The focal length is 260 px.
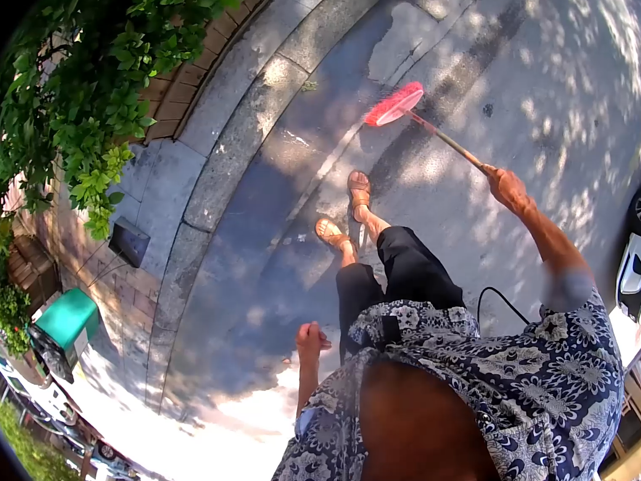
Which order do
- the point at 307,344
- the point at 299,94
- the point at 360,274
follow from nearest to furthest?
the point at 307,344 < the point at 360,274 < the point at 299,94

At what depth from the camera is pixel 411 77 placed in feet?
3.552

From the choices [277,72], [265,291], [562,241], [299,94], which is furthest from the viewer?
[265,291]

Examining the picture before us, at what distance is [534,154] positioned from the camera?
3.913 feet

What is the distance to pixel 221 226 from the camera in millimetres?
1447

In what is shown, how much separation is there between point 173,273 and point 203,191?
0.626 m

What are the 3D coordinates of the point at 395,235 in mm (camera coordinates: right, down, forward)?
(256, -16, 860)

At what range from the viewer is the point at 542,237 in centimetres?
34.8

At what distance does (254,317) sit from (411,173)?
4.571 ft

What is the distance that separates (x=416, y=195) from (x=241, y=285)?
3.928ft

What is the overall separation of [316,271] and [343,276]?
61.4cm

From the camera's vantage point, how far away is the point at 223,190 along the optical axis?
4.259 ft

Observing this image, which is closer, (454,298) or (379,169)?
(454,298)

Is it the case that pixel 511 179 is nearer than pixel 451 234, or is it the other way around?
pixel 511 179

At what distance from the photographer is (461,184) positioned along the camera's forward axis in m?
1.319

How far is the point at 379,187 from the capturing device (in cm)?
133.4

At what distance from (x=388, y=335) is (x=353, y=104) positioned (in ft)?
3.565

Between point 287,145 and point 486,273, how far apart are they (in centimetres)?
151.6

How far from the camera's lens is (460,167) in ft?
4.174

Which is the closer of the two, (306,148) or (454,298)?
(454,298)

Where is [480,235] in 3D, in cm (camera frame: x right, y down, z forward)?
(100.7, -3.4, 141.3)

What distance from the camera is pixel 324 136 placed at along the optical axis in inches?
47.94

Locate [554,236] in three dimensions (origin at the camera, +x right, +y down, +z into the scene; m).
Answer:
(0.418, -0.009, 0.323)
